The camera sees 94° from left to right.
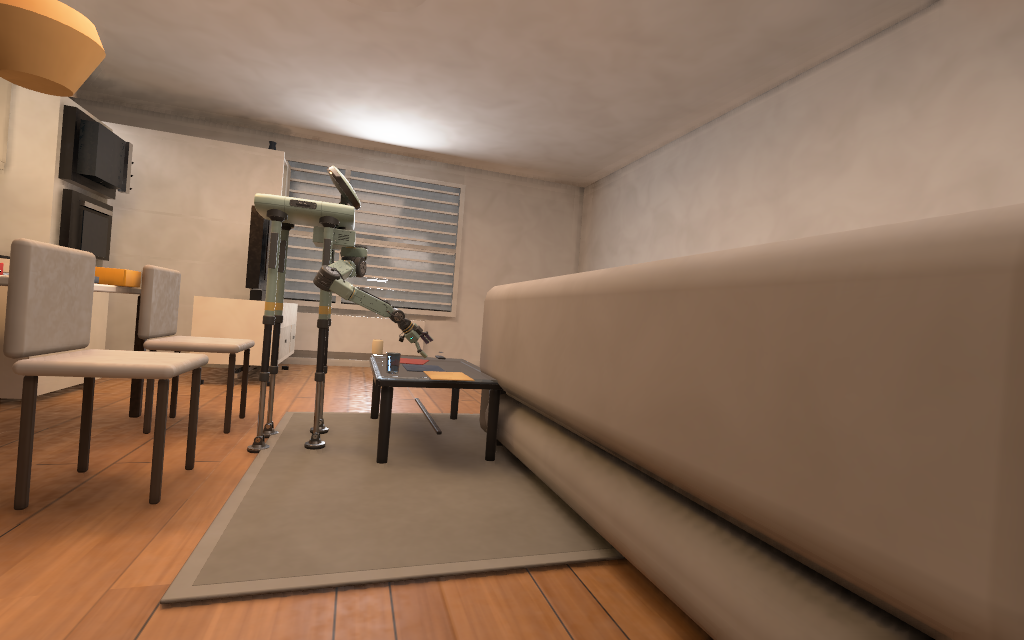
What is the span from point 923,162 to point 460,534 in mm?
3186

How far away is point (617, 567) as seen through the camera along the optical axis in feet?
4.697

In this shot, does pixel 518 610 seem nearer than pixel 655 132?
Yes

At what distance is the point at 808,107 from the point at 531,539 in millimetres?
3603

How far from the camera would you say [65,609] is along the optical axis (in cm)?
106.1

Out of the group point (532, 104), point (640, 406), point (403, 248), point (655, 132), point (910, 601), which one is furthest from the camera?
point (403, 248)

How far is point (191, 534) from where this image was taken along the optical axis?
4.712 ft

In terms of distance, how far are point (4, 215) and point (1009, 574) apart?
17.663ft

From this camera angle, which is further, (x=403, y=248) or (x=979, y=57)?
(x=403, y=248)

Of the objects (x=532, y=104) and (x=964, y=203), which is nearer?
(x=964, y=203)

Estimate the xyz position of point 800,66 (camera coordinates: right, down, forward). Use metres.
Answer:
(2.081, -1.829, 3.429)

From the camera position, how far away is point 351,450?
2343 mm

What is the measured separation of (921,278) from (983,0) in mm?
3168

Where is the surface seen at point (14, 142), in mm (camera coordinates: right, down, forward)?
(-3723, -1328, 3556)

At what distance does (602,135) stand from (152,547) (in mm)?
4823

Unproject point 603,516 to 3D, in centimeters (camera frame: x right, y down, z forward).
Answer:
(26.4, 56.8, 137.3)

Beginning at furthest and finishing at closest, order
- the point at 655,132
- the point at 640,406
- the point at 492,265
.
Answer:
the point at 492,265 → the point at 655,132 → the point at 640,406

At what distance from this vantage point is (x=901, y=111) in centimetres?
283.2

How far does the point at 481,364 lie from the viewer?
256.9 cm

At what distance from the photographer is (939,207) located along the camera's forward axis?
2610mm

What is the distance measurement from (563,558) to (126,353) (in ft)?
5.834

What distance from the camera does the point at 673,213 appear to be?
4839 millimetres

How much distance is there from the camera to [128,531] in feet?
4.677
